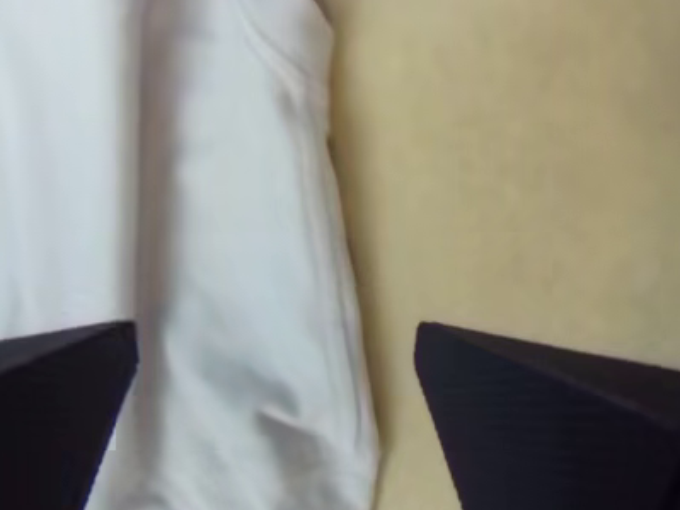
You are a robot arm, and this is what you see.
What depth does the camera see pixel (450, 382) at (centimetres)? 10.5 centimetres
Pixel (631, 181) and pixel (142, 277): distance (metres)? 0.180 metres
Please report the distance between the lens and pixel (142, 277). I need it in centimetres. 22.1 centimetres
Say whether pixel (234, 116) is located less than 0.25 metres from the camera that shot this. yes
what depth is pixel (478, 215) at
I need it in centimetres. 18.4 centimetres
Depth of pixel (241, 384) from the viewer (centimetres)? 21.6 centimetres
